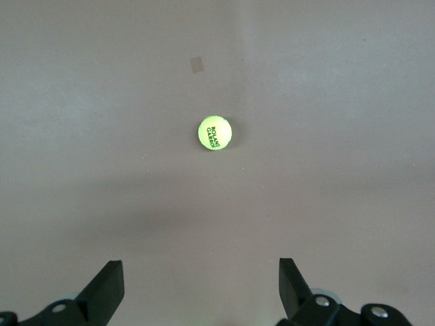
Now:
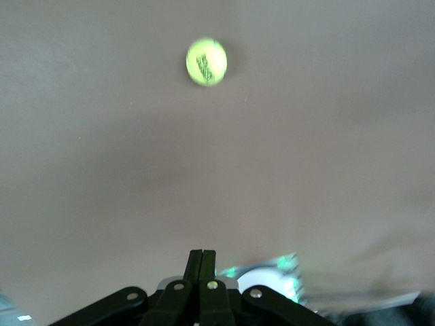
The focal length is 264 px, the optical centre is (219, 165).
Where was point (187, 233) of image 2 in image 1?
[168, 286]
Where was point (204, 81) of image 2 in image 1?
[211, 147]
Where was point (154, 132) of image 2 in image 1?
[159, 183]
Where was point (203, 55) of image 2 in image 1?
[213, 127]
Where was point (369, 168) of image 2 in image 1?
[347, 248]
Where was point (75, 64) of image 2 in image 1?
[108, 116]
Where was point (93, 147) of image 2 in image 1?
[102, 186]
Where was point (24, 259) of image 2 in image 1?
out of view
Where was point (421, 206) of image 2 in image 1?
[396, 295]
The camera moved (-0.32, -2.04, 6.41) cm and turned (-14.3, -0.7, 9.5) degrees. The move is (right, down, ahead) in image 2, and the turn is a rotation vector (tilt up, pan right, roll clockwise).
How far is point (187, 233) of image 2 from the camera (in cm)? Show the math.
Same point in image 1: (168, 286)
Lens distortion: small
Without the rotation = (168, 286) rotated by (14.3, 0.7, -9.5) degrees = (189, 219)
Parallax in y = 219 − 233 = -14 px
Pixels from centre = 219 − 165 = 54 px
Depth = (focal length × move down − pixels from centre × move ahead) ÷ parallax = (264 × (-2.04) − 54 × 6.41) ÷ (-14) = (-538.56 − 346.14) ÷ (-14) = -884.7 ÷ (-14) = 63.2 cm
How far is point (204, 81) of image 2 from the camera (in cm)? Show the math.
Same point in image 1: (211, 147)
Lens distortion: small
Without the rotation = (211, 147) rotated by (14.3, 0.7, -9.5) degrees = (205, 80)
Parallax in x = 205 − 204 = 1 px, too small to triangulate
Estimated depth ≈ 45.2 cm
